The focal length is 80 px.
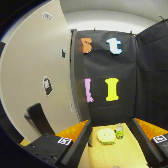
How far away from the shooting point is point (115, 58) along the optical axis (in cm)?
89.8

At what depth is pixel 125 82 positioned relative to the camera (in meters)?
0.914

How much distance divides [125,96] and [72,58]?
2.738 ft

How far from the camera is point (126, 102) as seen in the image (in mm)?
934

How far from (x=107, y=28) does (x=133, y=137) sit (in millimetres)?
1479

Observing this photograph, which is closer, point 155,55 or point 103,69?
point 155,55

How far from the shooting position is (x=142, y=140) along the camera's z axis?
0.197 ft

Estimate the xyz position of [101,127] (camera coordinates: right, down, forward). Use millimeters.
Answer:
(151, 523, 763)

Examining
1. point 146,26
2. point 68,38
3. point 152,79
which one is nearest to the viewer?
point 68,38

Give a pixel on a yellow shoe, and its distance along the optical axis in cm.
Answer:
(106, 136), 54.0 cm

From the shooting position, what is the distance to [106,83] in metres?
0.936

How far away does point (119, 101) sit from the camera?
0.941 m

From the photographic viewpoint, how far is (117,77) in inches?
36.16

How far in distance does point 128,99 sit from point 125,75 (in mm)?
356

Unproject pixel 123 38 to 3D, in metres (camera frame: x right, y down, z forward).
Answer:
(0.463, -0.706, 0.861)

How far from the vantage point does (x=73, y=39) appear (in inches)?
16.01

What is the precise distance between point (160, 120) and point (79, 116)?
0.783m

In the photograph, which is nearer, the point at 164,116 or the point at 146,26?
the point at 164,116
